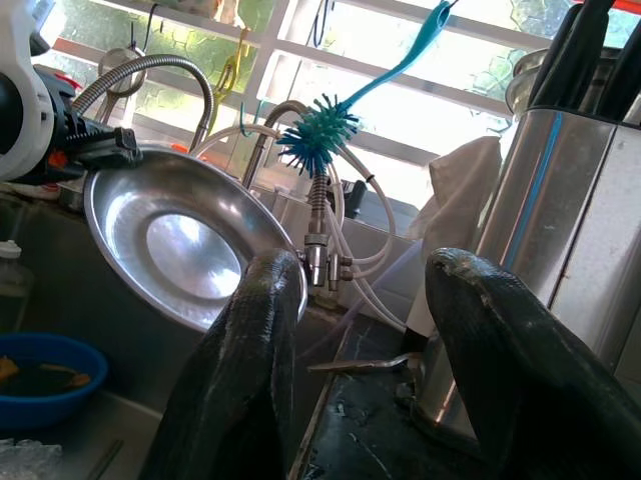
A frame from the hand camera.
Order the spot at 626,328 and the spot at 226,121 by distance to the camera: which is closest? That's the spot at 626,328.
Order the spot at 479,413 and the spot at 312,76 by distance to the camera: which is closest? That's the spot at 479,413.
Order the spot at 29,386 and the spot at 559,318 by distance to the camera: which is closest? That's the spot at 559,318.
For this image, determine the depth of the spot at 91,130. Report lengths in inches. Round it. 11 inches from the camera.
